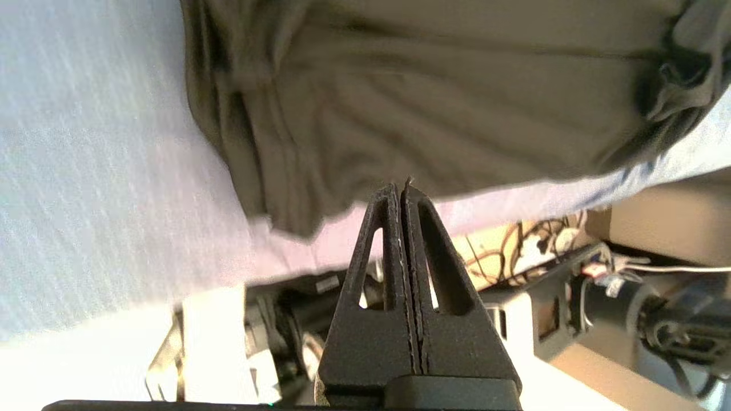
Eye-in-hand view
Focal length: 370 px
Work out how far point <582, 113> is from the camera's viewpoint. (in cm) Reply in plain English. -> 31.3 cm, roughly.
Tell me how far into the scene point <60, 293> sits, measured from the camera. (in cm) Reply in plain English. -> Roughly 17.4 cm.
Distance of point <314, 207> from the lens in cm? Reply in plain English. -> About 19.9 cm from the camera.
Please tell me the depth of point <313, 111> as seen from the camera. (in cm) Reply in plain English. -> Roughly 18.9 cm from the viewpoint.
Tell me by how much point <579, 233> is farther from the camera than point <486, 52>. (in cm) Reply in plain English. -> Depth difference is 112.4 cm.
